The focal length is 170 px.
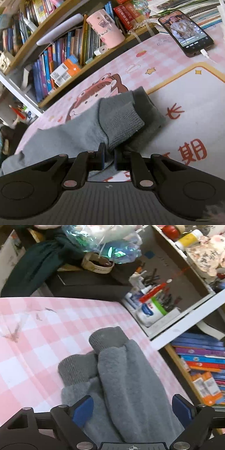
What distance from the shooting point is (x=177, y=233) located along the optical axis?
20.47 inches

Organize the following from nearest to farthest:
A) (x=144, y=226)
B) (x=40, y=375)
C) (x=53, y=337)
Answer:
1. (x=40, y=375)
2. (x=53, y=337)
3. (x=144, y=226)

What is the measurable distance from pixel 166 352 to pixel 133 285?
1.020ft

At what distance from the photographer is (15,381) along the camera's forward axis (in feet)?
0.42

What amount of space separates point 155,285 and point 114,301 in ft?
0.91

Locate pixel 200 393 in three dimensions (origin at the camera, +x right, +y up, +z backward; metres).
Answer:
(0.344, -0.216, -0.554)

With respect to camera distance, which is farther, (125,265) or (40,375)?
(125,265)

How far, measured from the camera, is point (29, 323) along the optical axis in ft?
0.60

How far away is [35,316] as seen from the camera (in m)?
0.20

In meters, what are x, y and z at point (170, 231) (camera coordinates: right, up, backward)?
(0.205, 0.421, -0.518)

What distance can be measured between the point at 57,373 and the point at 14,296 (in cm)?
24.1

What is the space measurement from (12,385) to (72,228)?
328 mm

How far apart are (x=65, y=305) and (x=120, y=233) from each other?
0.25 meters

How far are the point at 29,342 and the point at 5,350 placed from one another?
0.03m

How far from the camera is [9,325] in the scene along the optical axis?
0.515 ft

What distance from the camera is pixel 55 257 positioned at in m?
0.30

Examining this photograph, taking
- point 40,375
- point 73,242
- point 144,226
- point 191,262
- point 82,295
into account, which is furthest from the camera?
point 144,226

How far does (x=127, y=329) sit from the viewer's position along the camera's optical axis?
45.9cm

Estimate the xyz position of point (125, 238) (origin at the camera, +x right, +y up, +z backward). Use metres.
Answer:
(0.026, 0.274, -0.395)

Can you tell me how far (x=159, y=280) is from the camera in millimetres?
723

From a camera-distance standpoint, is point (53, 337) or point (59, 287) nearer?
point (53, 337)

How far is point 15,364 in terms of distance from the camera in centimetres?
13.8

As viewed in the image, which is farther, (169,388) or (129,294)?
(129,294)
